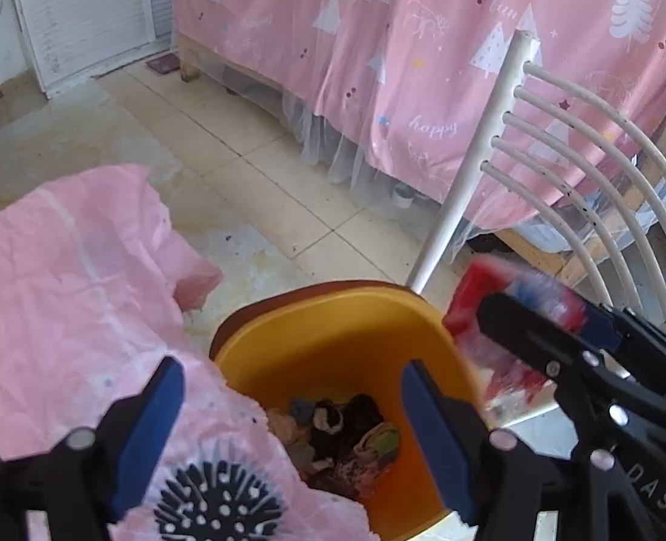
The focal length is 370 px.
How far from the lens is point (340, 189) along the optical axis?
1351 mm

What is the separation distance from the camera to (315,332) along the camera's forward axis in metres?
0.36

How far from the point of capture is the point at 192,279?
14.75 inches

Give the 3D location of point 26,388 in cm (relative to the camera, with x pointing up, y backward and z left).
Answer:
(-5.8, -13.0, 14.8)

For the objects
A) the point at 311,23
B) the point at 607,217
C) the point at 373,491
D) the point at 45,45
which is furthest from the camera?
the point at 45,45

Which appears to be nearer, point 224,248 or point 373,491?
point 373,491

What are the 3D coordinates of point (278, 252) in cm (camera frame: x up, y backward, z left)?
(5.7, -115.6, 16.9)

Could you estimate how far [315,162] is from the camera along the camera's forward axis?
133.1 centimetres

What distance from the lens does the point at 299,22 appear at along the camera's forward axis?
1079mm

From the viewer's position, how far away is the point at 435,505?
251mm

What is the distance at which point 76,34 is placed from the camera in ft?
4.70

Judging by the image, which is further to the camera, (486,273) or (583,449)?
(486,273)

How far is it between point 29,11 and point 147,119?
3.466 ft

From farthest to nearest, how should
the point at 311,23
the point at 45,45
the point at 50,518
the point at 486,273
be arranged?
the point at 45,45
the point at 311,23
the point at 486,273
the point at 50,518

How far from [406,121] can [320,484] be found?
965mm

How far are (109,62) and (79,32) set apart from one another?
30.8cm

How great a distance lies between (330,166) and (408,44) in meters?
0.53

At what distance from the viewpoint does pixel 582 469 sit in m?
0.07

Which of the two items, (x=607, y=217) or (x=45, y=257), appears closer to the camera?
(x=45, y=257)

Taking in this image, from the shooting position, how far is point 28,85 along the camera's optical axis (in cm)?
165.9

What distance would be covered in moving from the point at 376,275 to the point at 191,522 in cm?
106.3

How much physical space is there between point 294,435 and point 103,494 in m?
0.43

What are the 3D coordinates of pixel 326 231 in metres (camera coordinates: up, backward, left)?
(0.128, -1.230, 0.019)
